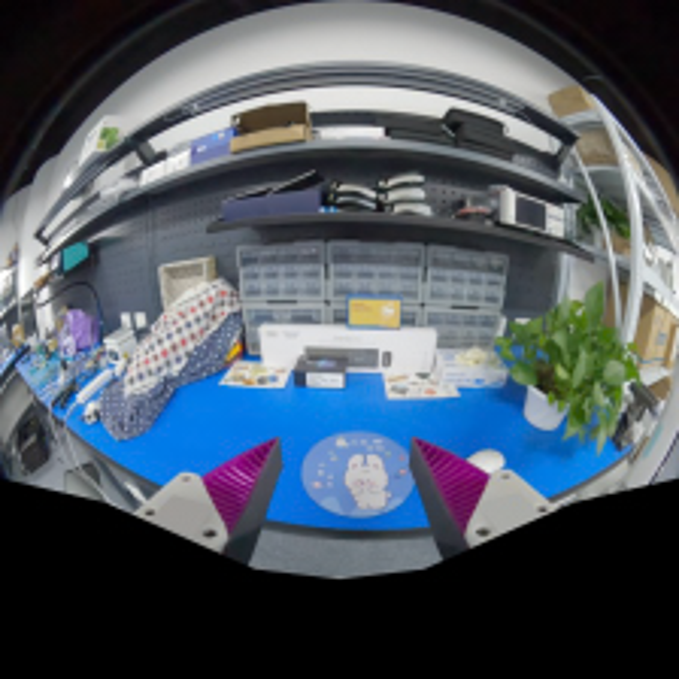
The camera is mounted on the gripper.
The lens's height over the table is 40.6 cm.
